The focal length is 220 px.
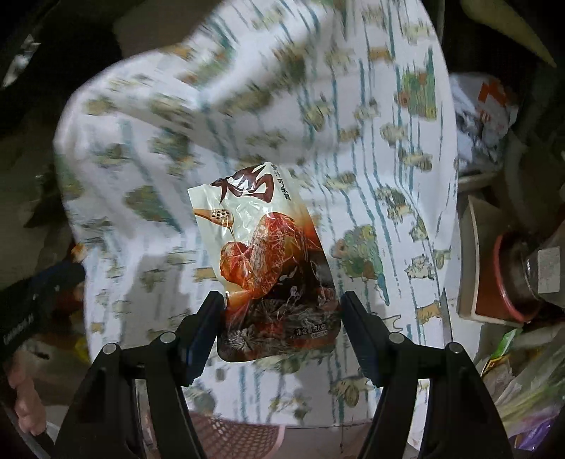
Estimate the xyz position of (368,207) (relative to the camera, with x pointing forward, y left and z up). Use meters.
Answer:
(0.293, -0.124, 0.043)

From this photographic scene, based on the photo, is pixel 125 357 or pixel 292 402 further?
pixel 292 402

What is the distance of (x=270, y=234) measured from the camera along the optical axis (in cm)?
12.2

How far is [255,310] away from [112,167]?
0.228m

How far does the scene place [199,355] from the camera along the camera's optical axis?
0.074 metres

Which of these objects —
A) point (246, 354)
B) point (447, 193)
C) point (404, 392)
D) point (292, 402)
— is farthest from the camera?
point (447, 193)

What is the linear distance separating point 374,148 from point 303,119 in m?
0.131

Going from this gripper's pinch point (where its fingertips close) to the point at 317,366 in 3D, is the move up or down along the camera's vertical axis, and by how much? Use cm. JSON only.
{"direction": "down", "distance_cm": 10.5}

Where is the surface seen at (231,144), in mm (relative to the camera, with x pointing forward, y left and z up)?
(224, 57, 105)

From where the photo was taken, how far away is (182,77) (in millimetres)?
162

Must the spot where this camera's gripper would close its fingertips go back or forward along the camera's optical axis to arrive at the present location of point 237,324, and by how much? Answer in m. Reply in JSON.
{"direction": "back", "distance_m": 0.023}

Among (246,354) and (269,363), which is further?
(269,363)

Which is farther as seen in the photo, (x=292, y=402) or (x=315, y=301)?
(x=292, y=402)

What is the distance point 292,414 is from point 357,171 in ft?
1.098

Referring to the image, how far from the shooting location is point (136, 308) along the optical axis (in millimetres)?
269

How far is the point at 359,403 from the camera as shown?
17.6 cm

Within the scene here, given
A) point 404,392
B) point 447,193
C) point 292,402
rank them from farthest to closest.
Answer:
point 447,193 > point 292,402 > point 404,392

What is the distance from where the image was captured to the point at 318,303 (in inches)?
4.49

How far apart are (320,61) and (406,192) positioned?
225 millimetres

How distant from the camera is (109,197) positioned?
22.1 cm

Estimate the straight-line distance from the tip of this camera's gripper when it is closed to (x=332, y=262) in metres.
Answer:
0.152

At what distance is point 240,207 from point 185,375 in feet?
0.309

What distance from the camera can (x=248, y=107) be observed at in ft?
0.570

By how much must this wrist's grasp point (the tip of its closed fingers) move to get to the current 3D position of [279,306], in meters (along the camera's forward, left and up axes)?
(-0.017, 0.003, 0.000)

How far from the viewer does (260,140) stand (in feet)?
0.720

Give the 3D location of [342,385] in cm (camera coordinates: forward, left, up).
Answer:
(19.1, -6.5, -16.2)

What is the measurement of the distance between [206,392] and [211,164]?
0.277 metres
